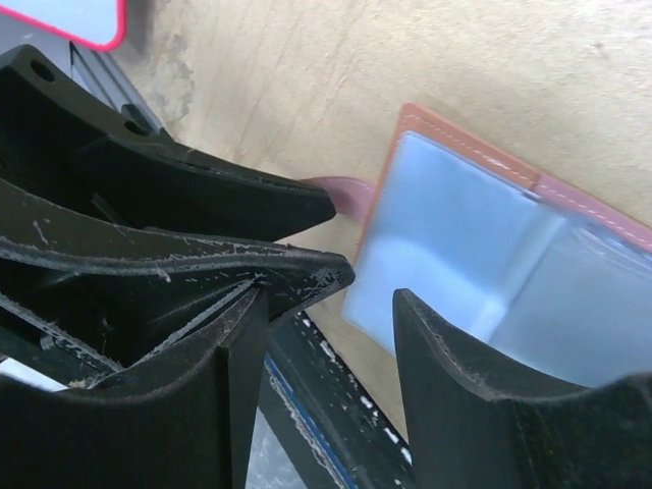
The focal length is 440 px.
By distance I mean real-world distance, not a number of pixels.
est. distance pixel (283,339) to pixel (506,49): 20.8 centimeters
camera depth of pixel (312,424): 27.5 centimeters
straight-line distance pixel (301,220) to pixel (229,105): 13.5 centimeters
